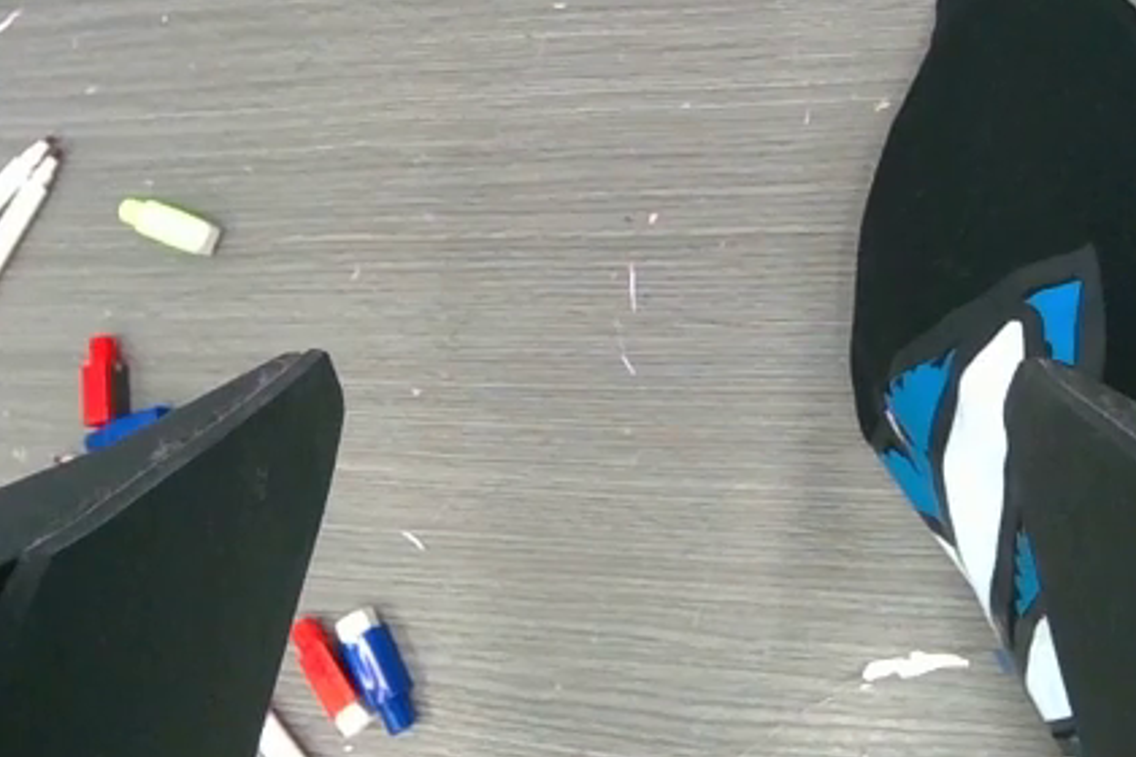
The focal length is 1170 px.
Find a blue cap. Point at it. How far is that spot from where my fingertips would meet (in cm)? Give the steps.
Where the fingertips would meet: at (662, 386), depth ≈ 14.9 cm
Blue cap: at (369, 650), depth ≈ 38.2 cm
Forward = object depth − fingertip depth = 38.2 − 14.9 = 23.3 cm
Right of the fingertips ≈ -10.1 cm
Down from the fingertips ≈ 11.5 cm
Distance = √(forward² + right² + down²) = √(23.3² + (-10.1)² + 11.5²) = 27.9 cm
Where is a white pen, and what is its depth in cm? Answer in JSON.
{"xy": [28, 201], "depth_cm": 46.4}
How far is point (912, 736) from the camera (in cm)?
34.5
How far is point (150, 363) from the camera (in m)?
0.438
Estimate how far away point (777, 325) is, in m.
0.384
